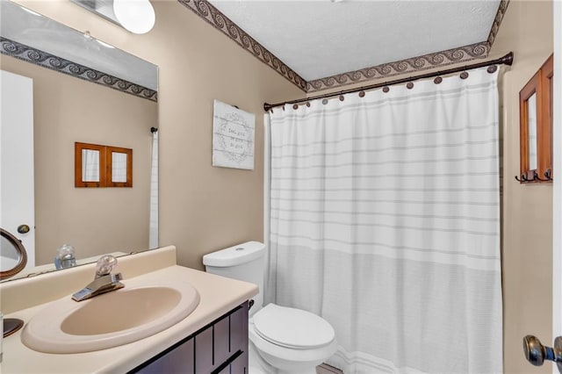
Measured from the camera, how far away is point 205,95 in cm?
159

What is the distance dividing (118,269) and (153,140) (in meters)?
0.63

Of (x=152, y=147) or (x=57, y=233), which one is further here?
(x=152, y=147)

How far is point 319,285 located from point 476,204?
1.12 meters

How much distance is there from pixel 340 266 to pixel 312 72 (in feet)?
6.08

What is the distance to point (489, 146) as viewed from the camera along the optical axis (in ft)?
4.52

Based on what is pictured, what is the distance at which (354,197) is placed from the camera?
5.76ft

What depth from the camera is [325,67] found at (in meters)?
2.41

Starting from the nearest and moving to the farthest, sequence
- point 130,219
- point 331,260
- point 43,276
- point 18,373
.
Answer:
point 18,373 → point 43,276 → point 130,219 → point 331,260

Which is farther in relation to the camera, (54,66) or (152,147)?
(152,147)

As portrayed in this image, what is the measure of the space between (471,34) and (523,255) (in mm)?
1646

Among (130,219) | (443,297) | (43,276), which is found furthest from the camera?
(443,297)

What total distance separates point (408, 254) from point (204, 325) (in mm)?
1291

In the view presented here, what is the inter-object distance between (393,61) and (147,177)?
7.41 ft

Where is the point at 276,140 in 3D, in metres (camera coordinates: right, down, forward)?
(-0.04, -0.38, 2.09)

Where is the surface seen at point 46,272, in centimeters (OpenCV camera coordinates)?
(-85, 31, 93)

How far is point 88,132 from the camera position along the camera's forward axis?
1056mm

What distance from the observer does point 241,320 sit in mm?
984

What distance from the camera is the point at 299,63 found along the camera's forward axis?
2350mm

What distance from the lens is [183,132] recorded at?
1453mm

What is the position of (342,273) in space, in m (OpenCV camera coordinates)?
(0.43, 0.60, 1.77)

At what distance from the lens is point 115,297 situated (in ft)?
3.15

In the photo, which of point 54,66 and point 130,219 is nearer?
point 54,66
